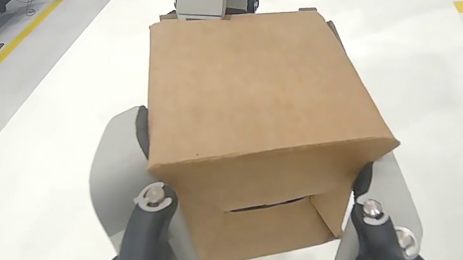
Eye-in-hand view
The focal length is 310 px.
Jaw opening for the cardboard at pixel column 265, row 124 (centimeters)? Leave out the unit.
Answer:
7.4
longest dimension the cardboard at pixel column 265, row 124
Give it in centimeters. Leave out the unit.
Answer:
11.4
